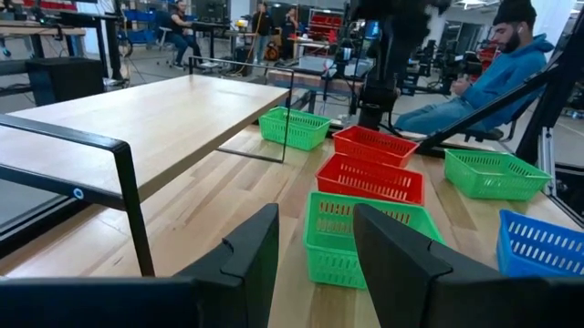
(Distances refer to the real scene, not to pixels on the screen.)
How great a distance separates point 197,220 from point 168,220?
1.49 inches

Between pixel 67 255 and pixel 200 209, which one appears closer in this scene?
pixel 67 255

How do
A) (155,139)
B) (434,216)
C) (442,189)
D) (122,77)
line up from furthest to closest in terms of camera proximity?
(122,77) > (442,189) > (434,216) > (155,139)

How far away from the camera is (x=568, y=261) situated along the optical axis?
37.1 centimetres

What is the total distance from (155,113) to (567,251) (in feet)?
1.73

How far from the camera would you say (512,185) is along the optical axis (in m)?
0.53

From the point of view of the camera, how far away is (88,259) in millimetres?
317

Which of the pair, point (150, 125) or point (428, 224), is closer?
point (150, 125)

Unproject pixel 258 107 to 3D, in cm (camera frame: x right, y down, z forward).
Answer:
(-4.8, -8.0, 39.9)

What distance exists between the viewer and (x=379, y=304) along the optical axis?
8.5 cm

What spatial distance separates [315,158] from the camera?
25.01 inches

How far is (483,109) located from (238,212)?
586 millimetres

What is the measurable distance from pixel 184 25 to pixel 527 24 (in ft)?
11.67

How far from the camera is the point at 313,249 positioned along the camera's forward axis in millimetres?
294

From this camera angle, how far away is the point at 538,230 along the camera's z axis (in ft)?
1.24

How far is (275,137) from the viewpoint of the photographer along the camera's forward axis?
687 millimetres

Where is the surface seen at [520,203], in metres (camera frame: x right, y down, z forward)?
(0.420, 0.069, 0.542)
